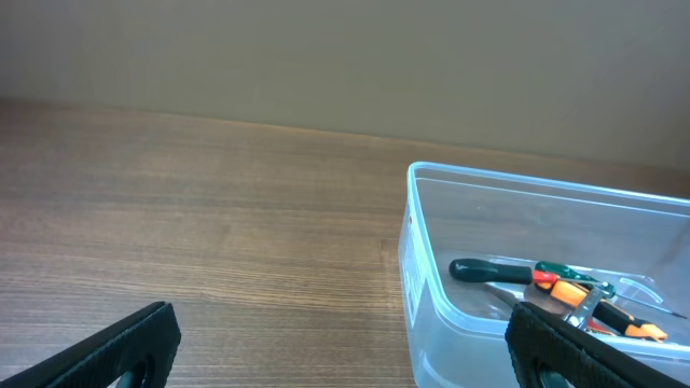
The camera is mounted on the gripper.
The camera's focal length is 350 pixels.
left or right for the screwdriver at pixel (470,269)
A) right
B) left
A) right
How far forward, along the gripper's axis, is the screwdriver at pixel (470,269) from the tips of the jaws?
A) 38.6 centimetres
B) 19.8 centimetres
B) 19.8 centimetres
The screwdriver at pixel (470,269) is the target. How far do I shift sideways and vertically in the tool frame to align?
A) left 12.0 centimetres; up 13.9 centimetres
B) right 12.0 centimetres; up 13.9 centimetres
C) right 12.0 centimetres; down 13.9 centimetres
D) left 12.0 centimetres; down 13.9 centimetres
C) right 12.0 centimetres; down 13.9 centimetres
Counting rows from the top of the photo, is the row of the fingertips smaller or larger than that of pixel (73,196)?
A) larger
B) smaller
A) larger
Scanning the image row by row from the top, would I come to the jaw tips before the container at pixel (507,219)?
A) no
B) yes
A) no
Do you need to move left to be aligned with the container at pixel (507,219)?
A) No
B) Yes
A) No
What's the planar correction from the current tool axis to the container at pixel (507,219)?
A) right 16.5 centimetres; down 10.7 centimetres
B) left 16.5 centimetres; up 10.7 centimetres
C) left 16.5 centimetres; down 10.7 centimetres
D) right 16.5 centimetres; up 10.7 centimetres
A) right 16.5 centimetres; down 10.7 centimetres
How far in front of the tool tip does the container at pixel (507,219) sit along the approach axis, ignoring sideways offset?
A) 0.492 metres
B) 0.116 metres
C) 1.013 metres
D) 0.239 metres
D) 0.239 metres
